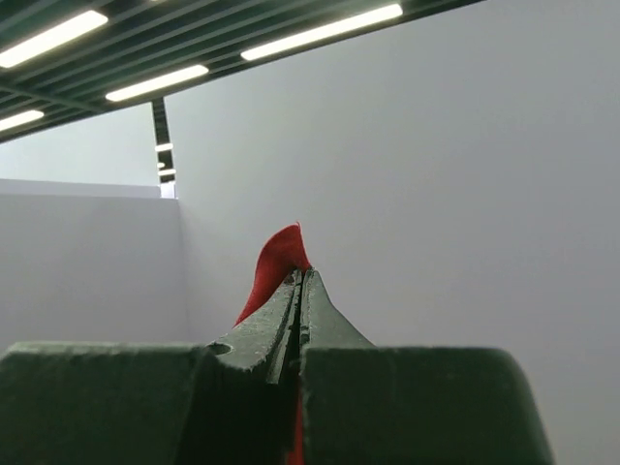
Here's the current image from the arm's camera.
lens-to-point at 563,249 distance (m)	0.704
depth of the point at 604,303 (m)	0.681
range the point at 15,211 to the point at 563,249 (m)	1.164
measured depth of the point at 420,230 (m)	0.824
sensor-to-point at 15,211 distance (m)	0.864
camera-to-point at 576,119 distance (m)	0.672
